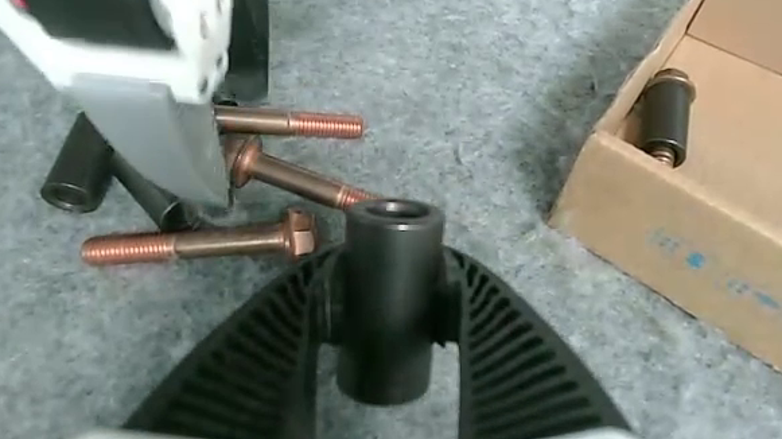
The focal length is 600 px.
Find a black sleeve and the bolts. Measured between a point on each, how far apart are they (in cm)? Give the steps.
Black sleeve: pixel (388, 322), depth ≈ 11.7 cm
Bolts: pixel (199, 244), depth ≈ 19.3 cm
Offset in the image plane ≈ 6.5 cm
Depth offset = 19.3 - 11.7 = 7.6 cm
Straight-line distance = √(offset in the image plane² + depth offset²) = √(6.5² + 7.6²) = 10.0 cm
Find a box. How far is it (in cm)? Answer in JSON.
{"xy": [731, 228], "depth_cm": 16.9}
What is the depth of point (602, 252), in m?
0.210
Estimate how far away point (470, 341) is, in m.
0.100
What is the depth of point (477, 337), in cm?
10.1
